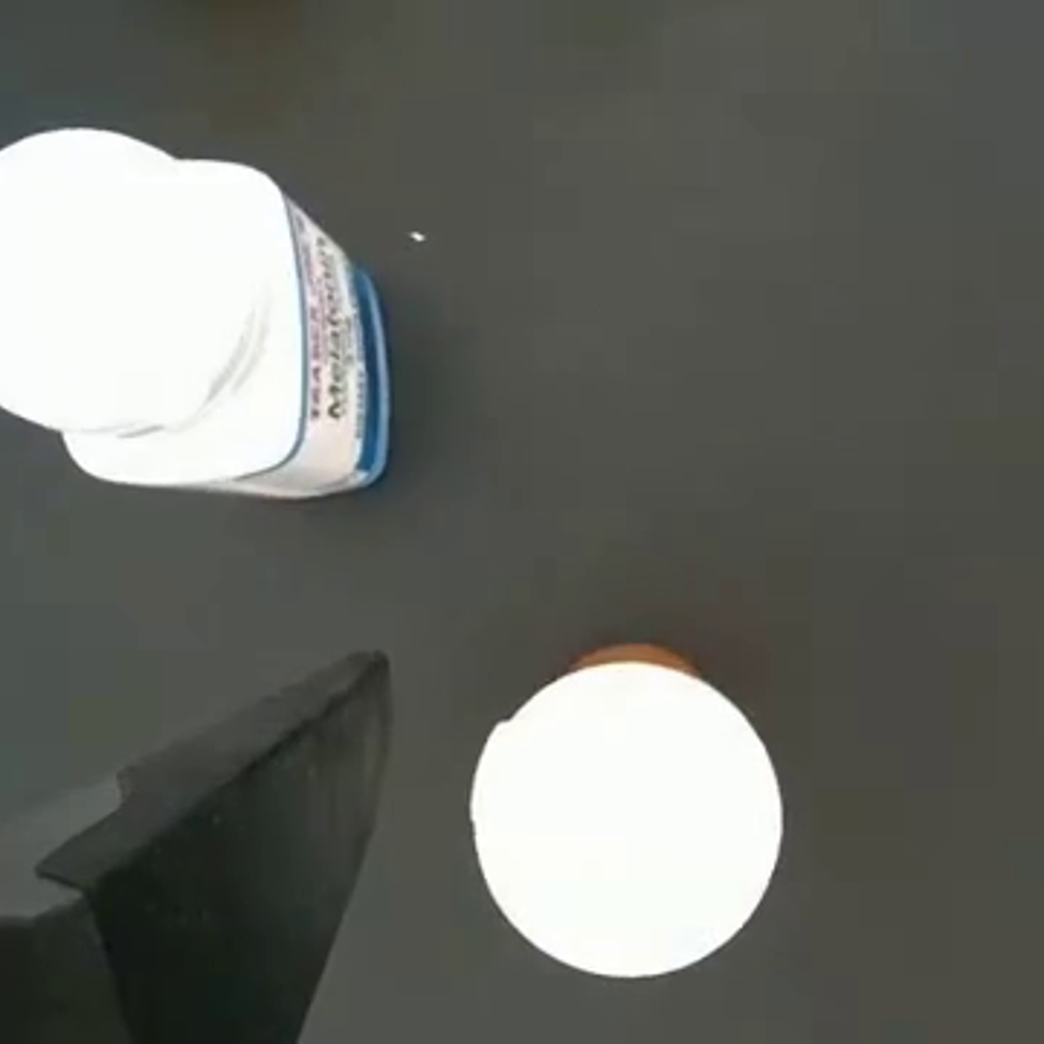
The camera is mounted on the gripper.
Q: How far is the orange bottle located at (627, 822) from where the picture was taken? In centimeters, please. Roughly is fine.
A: 13 cm
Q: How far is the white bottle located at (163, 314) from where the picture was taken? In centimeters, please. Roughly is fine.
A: 12 cm
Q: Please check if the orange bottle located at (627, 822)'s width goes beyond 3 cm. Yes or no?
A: yes
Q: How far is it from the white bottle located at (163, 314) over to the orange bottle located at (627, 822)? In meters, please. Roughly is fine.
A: 0.09 m
